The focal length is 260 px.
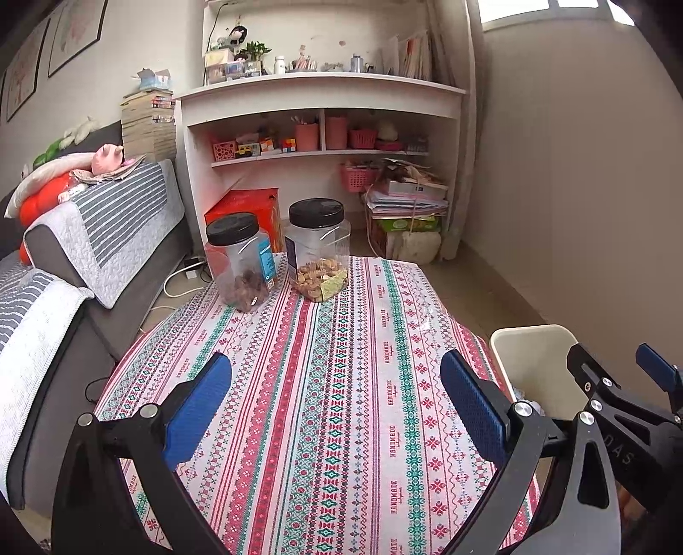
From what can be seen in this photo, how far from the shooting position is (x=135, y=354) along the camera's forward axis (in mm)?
355

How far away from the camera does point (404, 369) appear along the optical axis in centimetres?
34.5

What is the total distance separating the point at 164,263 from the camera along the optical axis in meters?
0.913

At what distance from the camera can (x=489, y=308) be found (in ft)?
2.738

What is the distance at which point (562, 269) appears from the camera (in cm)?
55.8

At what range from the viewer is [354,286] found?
20.32 inches

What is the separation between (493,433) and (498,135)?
104.3cm

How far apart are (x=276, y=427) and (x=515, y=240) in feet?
2.984

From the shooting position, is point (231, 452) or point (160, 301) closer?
point (231, 452)

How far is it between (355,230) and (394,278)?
2.842ft

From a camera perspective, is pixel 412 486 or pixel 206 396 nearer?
pixel 206 396

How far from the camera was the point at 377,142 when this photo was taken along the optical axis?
1014mm

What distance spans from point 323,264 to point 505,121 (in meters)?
0.858

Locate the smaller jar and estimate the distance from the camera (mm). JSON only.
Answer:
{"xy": [243, 264], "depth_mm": 413}

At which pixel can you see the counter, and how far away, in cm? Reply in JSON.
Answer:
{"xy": [341, 384], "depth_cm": 33.4}

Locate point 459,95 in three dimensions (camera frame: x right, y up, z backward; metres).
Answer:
(0.444, 0.672, -0.691)

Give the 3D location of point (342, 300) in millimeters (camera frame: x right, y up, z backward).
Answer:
(11, -32, -481)

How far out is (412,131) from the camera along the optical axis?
1.045m

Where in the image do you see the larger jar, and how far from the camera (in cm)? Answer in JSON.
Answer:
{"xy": [318, 252], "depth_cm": 42.8}

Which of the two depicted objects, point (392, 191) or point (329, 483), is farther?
point (392, 191)
